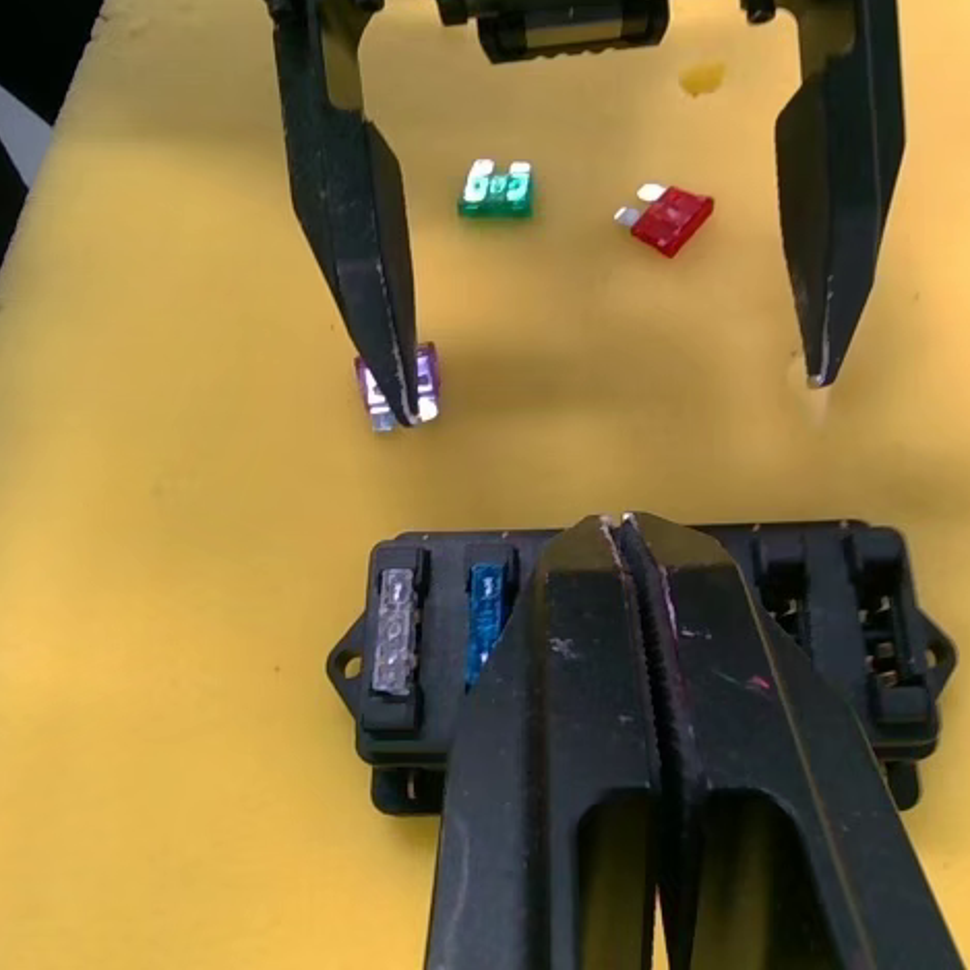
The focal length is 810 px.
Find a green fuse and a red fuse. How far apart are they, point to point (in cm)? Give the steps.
Green fuse: pixel (497, 187), depth ≈ 20.3 cm
Red fuse: pixel (671, 220), depth ≈ 19.6 cm
Difference across the image ≈ 4.4 cm
Depth difference = 20.3 - 19.6 = 0.7 cm
Straight-line distance = sqrt(difference across the image^2 + depth difference^2) = sqrt(4.4^2 + 0.7^2) = 4.5 cm
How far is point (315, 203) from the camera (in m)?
0.135
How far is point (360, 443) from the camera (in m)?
0.178
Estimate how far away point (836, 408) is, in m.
0.176
